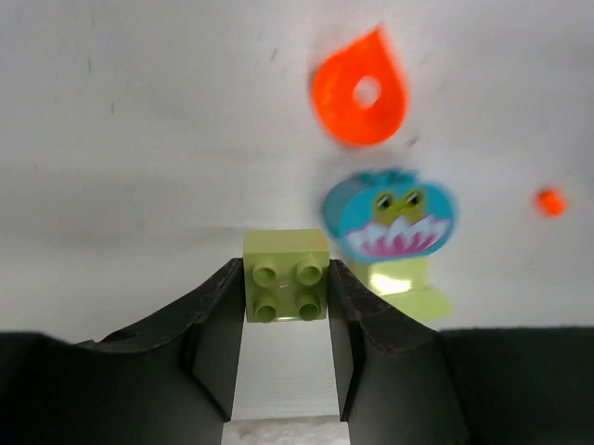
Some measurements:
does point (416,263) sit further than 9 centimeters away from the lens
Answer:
Yes
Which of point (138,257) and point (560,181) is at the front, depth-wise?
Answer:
point (138,257)
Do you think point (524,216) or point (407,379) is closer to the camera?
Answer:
point (407,379)
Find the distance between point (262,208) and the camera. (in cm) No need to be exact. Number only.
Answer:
20
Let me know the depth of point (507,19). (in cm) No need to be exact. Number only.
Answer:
19
